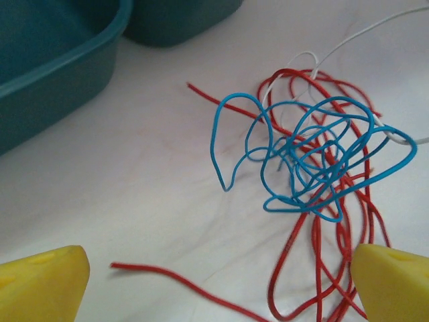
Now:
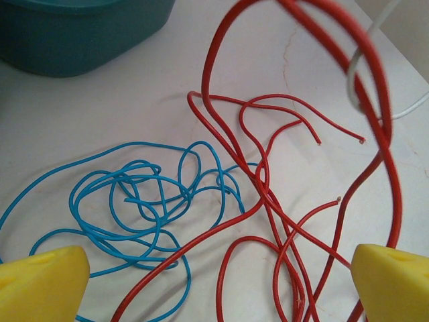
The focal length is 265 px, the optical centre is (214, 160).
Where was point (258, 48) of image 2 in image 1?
[317, 35]
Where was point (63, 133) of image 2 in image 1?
[157, 91]
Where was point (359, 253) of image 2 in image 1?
on the gripper
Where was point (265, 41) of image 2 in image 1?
[324, 29]
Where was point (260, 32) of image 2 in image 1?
[320, 20]
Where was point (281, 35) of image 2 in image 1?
[340, 25]
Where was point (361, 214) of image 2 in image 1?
[396, 194]
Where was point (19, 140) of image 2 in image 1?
[127, 93]
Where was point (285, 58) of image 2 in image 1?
[341, 47]
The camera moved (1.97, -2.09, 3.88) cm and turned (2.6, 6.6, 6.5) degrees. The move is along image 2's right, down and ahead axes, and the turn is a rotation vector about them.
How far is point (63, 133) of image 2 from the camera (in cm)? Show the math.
Match in image 1: (157, 91)
Lens distortion: small
Without the rotation = (157, 91) rotated by (-2.6, -6.6, -6.5) degrees = (118, 110)
Shift in x = 118 - 63 = 55 px
Pixels from centre = 118 - 214 = -96 px
Depth = (focal length * move right - pixels from centre * move ahead) / shift = (265 * 1.97 - (-96) * 3.88) / 55 = (522.05 - (-372.48)) / 55 = 894.53 / 55 = 16.3 cm
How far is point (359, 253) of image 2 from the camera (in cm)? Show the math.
Match in image 1: it moves with the camera, so can't triangulate
Depth: about 8.9 cm
